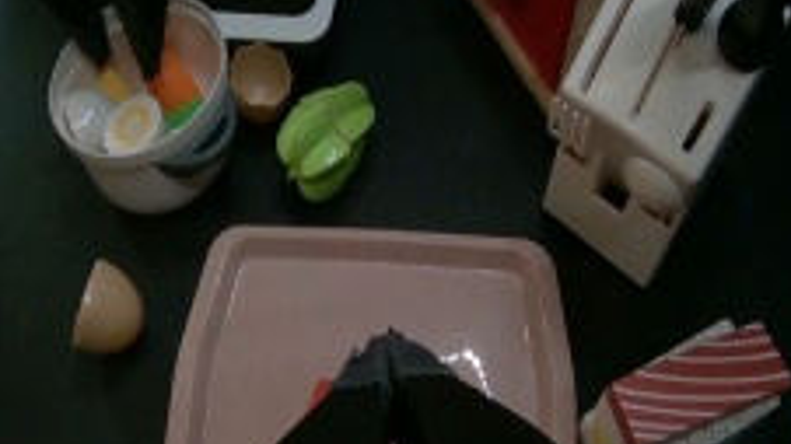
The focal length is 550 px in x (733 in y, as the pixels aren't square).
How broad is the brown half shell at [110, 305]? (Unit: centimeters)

approx. 3.0 centimeters

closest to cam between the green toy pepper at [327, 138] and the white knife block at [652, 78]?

the white knife block

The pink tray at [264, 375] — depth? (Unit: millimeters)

approx. 306 millimeters

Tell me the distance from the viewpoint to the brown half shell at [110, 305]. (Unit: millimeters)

approx. 295 millimeters

